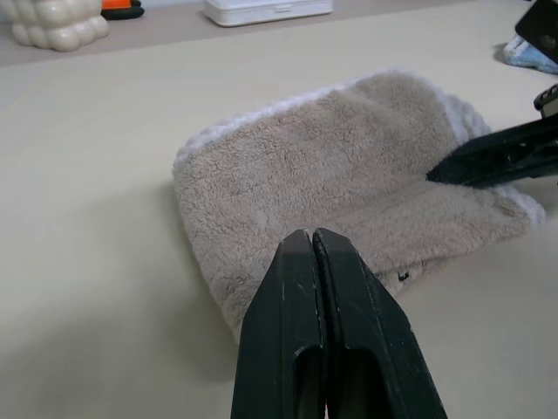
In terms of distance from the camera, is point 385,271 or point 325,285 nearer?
point 325,285

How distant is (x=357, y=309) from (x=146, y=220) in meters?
0.156

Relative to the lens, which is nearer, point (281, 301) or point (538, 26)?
point (281, 301)

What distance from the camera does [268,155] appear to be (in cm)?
16.4

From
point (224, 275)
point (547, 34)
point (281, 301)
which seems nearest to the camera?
point (281, 301)

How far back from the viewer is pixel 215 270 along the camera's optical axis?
0.435 ft

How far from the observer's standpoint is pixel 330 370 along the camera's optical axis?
2.45 inches

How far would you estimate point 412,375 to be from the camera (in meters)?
0.056

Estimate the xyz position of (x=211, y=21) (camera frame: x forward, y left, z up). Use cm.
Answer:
(52.2, 10.3, 29.2)

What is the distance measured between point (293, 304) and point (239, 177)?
101 millimetres

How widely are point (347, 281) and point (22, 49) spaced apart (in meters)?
0.555

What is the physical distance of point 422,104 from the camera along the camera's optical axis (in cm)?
18.3

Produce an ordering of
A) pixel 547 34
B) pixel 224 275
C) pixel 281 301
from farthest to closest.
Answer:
pixel 547 34 > pixel 224 275 > pixel 281 301

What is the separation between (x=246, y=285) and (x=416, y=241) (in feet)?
0.245

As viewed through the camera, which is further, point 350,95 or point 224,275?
point 350,95

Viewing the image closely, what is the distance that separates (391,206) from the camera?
161 millimetres

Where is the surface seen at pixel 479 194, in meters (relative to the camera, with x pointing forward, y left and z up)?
(0.174, -0.103, 0.009)

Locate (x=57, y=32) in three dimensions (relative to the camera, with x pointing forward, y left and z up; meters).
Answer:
(0.422, 0.277, 0.223)

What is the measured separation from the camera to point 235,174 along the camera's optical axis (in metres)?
0.159

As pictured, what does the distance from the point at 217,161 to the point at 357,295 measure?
0.110 m

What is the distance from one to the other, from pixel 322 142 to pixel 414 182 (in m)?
0.052

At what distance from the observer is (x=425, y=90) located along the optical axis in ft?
0.606

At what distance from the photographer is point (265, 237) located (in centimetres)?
14.8
